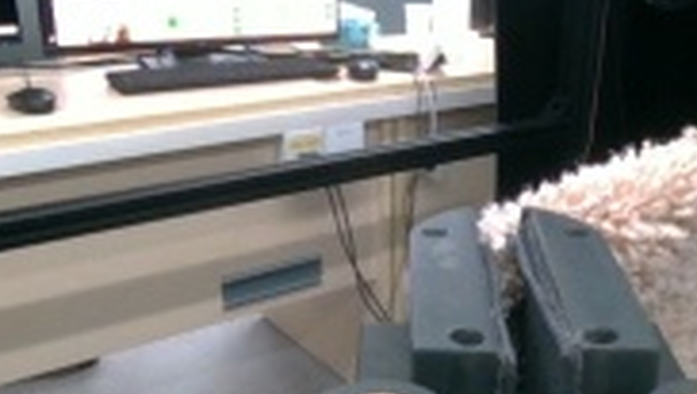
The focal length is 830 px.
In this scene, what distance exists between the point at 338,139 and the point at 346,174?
352 millimetres

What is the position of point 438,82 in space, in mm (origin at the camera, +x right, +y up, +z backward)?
(181, 225, -1642)

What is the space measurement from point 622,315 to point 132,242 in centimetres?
138.9

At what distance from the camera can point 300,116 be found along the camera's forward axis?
1478mm

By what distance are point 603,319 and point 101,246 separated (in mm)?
1380

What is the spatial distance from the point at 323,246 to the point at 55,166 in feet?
1.79

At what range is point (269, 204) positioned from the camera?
5.018 ft

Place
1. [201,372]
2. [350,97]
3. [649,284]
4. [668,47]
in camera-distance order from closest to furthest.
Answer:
[649,284], [668,47], [350,97], [201,372]

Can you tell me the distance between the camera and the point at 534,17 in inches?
54.57

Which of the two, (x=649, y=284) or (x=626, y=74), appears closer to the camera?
(x=649, y=284)

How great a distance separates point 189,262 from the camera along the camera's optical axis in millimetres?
1479

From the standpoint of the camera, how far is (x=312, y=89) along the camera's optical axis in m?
1.56

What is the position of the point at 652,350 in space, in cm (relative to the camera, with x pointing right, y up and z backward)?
(2.8, -1.4, -7.4)

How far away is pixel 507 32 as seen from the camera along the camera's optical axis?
1.38 meters

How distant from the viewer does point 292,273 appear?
1.60 metres

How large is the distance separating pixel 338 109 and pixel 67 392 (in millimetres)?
939

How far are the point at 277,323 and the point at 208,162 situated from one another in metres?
0.86

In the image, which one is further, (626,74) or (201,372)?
(201,372)

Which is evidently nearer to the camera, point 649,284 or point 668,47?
point 649,284

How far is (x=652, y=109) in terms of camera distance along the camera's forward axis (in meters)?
1.45

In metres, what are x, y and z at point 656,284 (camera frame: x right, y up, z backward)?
(0.053, -0.015, -0.137)

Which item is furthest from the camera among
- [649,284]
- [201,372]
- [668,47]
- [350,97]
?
[201,372]

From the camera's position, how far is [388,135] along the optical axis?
160.5 cm
